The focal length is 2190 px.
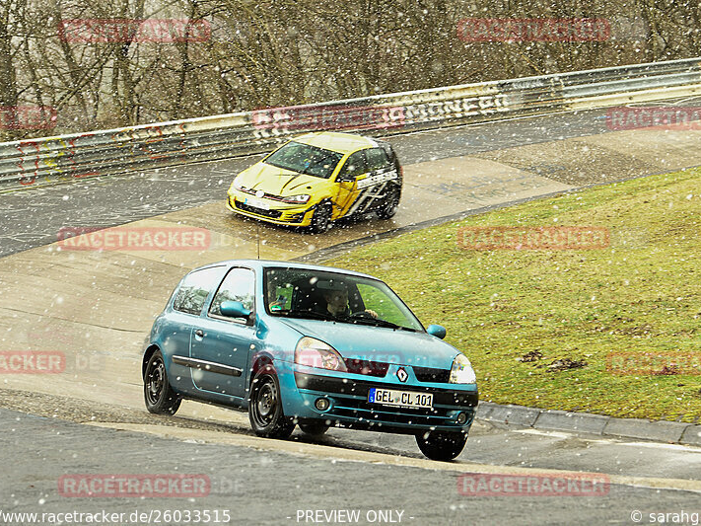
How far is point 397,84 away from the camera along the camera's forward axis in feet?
218

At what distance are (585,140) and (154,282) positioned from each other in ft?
71.7

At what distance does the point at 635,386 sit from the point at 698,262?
8.78 m

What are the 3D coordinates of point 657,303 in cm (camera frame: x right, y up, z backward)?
(376, -50, -2689)

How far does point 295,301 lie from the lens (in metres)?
18.1

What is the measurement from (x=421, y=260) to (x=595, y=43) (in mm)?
35321

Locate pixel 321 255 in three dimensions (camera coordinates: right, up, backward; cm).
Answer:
(-48, 13, -3716)

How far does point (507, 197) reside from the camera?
147 ft

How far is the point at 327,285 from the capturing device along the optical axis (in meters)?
18.6

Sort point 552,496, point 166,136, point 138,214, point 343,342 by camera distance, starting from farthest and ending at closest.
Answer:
point 166,136, point 138,214, point 343,342, point 552,496

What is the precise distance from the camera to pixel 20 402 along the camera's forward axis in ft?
61.1

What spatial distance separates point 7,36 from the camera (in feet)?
192

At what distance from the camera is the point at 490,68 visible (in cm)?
6913

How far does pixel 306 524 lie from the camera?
11.5 metres

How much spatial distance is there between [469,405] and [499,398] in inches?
198

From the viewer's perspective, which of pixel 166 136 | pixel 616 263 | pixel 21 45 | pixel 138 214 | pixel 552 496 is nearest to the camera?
pixel 552 496

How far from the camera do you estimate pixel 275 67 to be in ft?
205

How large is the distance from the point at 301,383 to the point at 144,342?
12356 mm

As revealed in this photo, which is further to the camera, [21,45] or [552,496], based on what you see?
[21,45]

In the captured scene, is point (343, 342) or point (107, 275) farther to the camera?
point (107, 275)

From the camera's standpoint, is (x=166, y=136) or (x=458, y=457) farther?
(x=166, y=136)

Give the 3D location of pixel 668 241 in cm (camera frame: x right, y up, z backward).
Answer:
(486, 33, -3344)

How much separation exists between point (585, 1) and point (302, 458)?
5526 cm
